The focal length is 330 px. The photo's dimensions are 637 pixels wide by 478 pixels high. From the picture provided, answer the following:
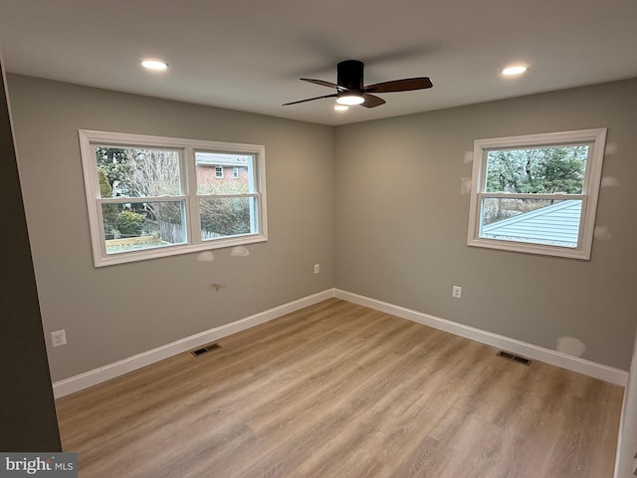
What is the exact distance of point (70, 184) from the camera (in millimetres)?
2525

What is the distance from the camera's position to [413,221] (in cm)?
387

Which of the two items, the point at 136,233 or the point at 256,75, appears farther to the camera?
the point at 136,233

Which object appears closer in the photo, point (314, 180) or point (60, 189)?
point (60, 189)

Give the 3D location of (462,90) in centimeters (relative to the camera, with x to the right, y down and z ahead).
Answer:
(119, -123, 276)

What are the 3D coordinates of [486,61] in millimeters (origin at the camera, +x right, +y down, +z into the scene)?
(1059, -1122, 2102)

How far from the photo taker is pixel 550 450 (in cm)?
208

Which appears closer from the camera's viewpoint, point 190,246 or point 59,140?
point 59,140

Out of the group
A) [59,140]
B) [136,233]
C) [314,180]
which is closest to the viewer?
[59,140]

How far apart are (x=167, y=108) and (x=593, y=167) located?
363 cm

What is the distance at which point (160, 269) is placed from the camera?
3.10 metres

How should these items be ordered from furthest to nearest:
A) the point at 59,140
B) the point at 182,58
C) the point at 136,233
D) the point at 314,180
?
1. the point at 314,180
2. the point at 136,233
3. the point at 59,140
4. the point at 182,58

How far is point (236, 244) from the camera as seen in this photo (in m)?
3.65

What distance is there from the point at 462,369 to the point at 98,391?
3074 mm

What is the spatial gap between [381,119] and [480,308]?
2400mm

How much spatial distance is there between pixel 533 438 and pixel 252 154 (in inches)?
137

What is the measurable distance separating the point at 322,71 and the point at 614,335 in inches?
123

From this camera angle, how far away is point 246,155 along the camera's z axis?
372 centimetres

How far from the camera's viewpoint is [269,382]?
2.79 metres

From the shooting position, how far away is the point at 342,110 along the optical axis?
11.1 feet

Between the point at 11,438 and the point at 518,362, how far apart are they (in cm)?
352

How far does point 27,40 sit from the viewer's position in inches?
68.0

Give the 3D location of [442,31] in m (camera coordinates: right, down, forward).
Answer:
(0.63, -1.06, 1.69)
